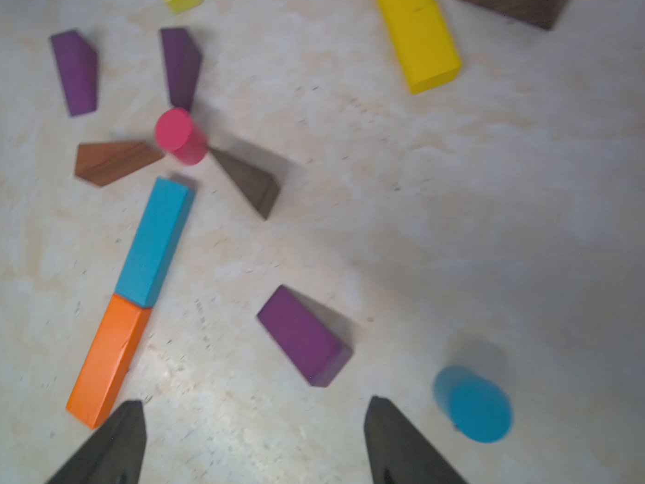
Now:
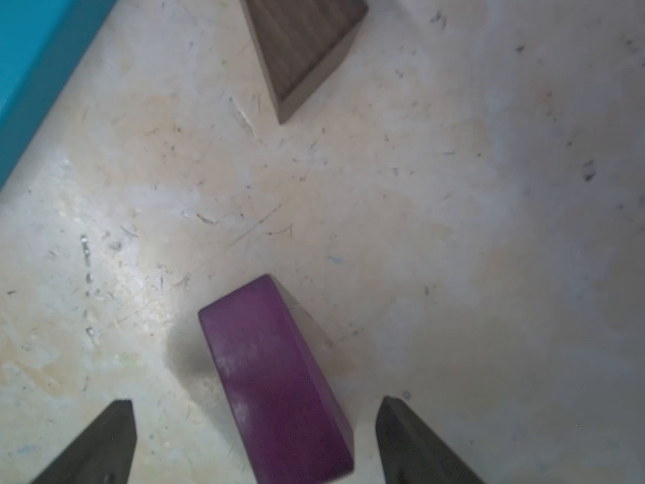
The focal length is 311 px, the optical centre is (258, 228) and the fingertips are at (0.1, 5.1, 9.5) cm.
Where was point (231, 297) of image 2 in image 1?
[266, 298]
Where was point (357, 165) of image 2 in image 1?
[301, 224]
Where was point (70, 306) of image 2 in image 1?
[197, 337]
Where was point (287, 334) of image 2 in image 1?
[300, 310]
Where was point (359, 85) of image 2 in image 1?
[290, 194]
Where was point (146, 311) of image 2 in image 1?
[232, 326]
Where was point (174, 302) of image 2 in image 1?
[244, 316]
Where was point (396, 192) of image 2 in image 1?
[320, 227]
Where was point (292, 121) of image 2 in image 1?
[269, 218]
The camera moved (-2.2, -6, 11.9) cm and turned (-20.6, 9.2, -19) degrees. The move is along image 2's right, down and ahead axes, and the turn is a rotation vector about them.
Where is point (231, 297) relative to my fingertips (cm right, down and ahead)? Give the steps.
Match in image 1: (266, 298)
Lens distortion: small
Corrected for the turn = (266, 298) rotated by (20.6, -9.2, 19) degrees = (212, 177)
Shift in y = 177 - 297 = -120 px
Pixels from centre = 177 - 228 = -51 px
Depth = (focal length * move down - pixels from centre * move ahead) / shift = (311 * (-6) - (-51) * 11.9) / (-120) = (-1866 - (-606.9)) / (-120) = -1259.1 / (-120) = 10.5 cm
Right of the camera = (x - centre x) * depth / focal length = (231 - 258) * 10.5 / 311 = -0.9 cm
Down from the camera = (y - centre y) * depth / focal length = (297 - 228) * 10.5 / 311 = 2.3 cm
From the fingertips = (right, down, depth) - fingertips = (-0.9, 2.3, 10.5) - (0.1, 5.1, 9.5) = (-1.0, -2.8, 1.0) cm
Is that point where the fingertips would close? no
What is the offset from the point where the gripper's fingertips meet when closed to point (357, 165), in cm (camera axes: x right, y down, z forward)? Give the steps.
Match in image 1: (301, 224)
Lens distortion: small
Corrected for the turn = (301, 224) rotated by (20.6, -9.2, 19) degrees = (271, 116)
Shift in x = 271 - 357 = -86 px
Pixels from centre = 271 - 258 = 13 px
Depth = (focal length * move right - pixels from centre * move ahead) / shift = (311 * (-2.2) - 13 * 11.9) / (-86) = (-684.2 - 154.7) / (-86) = -838.9 / (-86) = 9.8 cm
Right of the camera = (x - centre x) * depth / focal length = (357 - 258) * 9.8 / 311 = 3.1 cm
Down from the camera = (y - centre y) * depth / focal length = (165 - 228) * 9.8 / 311 = -2.0 cm
From the fingertips = (right, down, depth) - fingertips = (3.1, -2.0, 9.8) - (0.1, 5.1, 9.5) = (3.0, -7.1, 0.3) cm
Is that point where the fingertips would close? no
